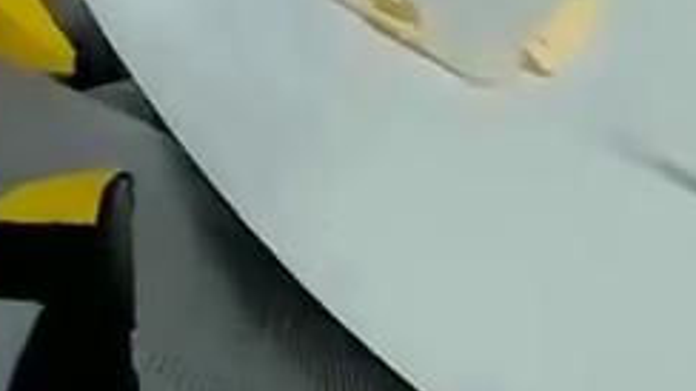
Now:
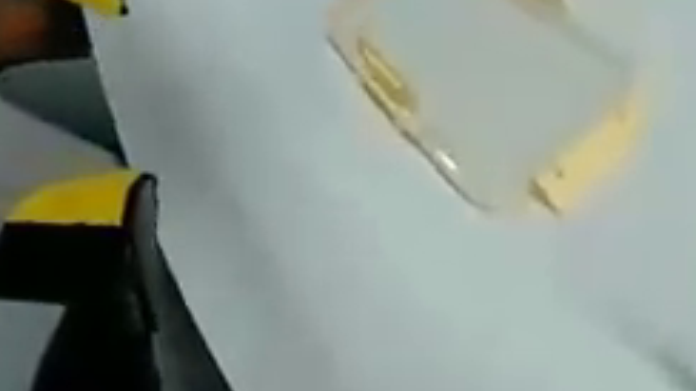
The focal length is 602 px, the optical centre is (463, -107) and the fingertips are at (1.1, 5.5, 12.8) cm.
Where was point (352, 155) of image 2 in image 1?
[366, 70]
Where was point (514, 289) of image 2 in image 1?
[522, 137]
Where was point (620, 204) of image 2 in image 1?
[599, 60]
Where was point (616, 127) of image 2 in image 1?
[582, 5]
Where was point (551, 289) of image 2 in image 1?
[553, 130]
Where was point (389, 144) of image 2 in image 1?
[393, 54]
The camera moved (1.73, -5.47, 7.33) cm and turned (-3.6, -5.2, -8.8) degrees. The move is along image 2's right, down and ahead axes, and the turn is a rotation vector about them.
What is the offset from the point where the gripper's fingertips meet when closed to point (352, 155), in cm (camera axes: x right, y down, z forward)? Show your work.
Match in image 1: (366, 70)
Lens distortion: too large to triangulate
Estimated depth ≈ 27.5 cm
Right of the camera ≈ -5.5 cm
Down from the camera ≈ 13.0 cm
From the fingertips = (right, down, depth) - fingertips = (-5.5, 13.0, 27.5) - (1.1, 5.5, 12.8) = (-6.6, 7.5, 14.7) cm
Between the fingers? no
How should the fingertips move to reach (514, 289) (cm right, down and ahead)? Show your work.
Match in image 1: (522, 137)
Lens distortion: too large to triangulate
Estimated depth ≈ 20.6 cm
Right of the camera ≈ 2.1 cm
Down from the camera ≈ 16.1 cm
From the fingertips = (right, down, depth) - fingertips = (2.1, 16.1, 20.6) - (1.1, 5.5, 12.8) = (1.0, 10.6, 7.8) cm
Between the fingers? no
